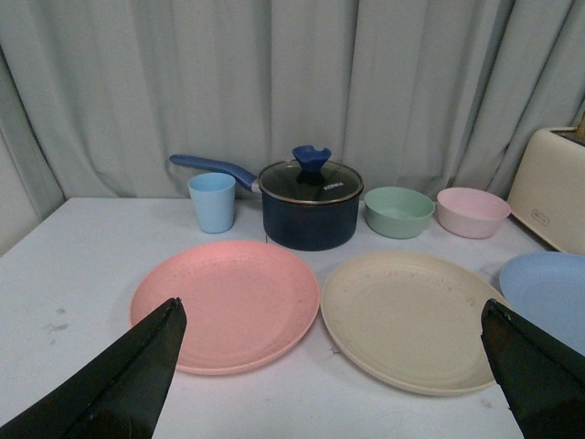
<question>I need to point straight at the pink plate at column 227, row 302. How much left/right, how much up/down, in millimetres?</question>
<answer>The move is 91 mm to the left and 249 mm down.</answer>
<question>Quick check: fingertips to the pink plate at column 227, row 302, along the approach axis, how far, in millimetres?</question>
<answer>277 mm forward.</answer>
